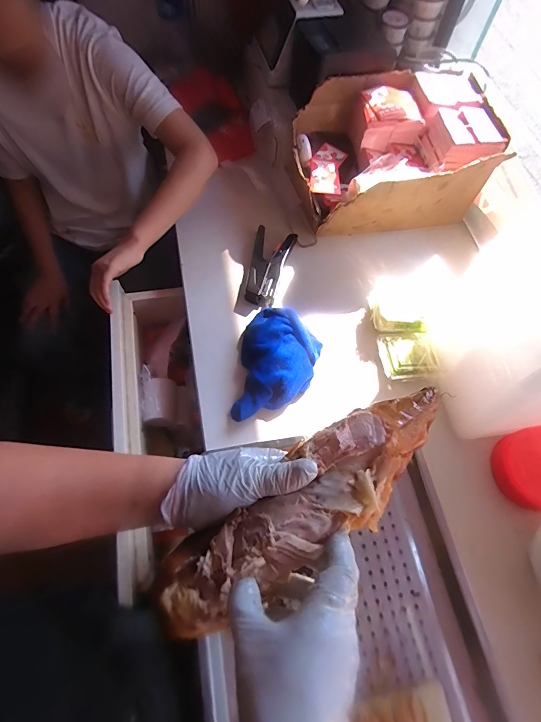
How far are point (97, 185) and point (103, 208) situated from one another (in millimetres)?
62

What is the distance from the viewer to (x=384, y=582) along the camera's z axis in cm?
49.5

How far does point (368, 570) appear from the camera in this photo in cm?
49.9

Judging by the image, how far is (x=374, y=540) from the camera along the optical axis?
0.52 metres

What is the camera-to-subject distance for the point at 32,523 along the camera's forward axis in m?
0.31

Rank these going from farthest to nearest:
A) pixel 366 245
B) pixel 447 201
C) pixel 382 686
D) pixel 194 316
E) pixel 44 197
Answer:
pixel 44 197 > pixel 366 245 > pixel 447 201 > pixel 194 316 > pixel 382 686

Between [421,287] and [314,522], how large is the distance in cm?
57.6

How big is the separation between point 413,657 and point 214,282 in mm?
633

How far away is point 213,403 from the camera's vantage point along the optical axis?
61.8cm

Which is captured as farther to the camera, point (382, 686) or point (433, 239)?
point (433, 239)

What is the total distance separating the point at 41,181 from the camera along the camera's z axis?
97.9cm

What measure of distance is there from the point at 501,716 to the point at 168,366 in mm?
705

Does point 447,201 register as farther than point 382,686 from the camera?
Yes

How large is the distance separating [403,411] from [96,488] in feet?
0.87

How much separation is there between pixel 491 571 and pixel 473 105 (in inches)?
31.16

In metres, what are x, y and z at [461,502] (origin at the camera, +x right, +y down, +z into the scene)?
(0.331, 0.246, 0.651)

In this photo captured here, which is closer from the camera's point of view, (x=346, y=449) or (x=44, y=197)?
(x=346, y=449)

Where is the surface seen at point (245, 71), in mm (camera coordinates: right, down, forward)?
(-54, -631, 825)

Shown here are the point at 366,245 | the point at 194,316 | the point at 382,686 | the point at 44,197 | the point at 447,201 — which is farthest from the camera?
the point at 44,197

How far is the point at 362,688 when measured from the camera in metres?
0.45

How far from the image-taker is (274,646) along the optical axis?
0.24m

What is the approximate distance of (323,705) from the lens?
0.740ft

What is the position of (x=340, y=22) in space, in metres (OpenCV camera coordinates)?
(0.148, -0.717, 0.801)
